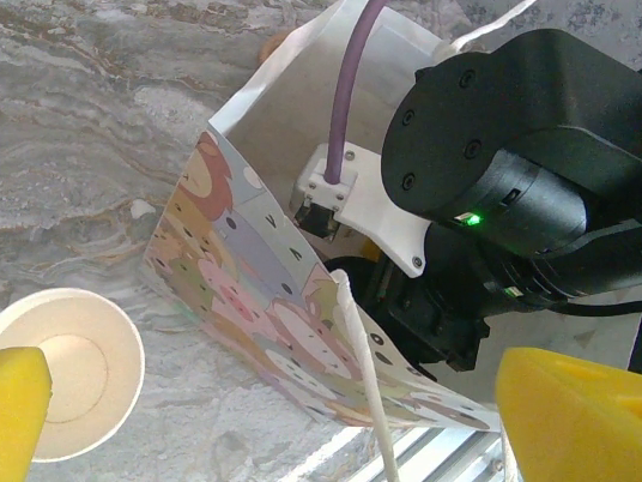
the paper cup at <85, 335> side relative to gripper (left/right)	left
jaw tips to the paper cup at <85, 335> forward along the tool axis	19.7 cm
